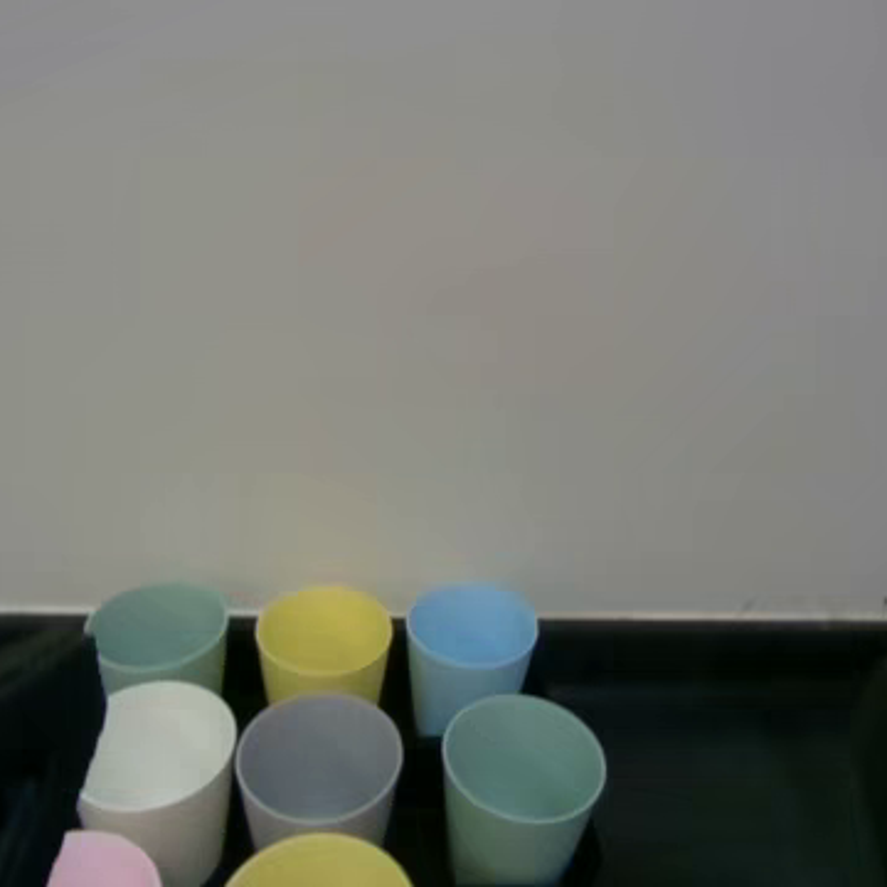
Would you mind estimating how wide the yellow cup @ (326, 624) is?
The span of the yellow cup @ (326, 624) from edge to edge is 7.1cm.
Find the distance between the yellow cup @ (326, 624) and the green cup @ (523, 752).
A straight line from the yellow cup @ (326, 624) to the green cup @ (523, 752) would be 13.4cm long.
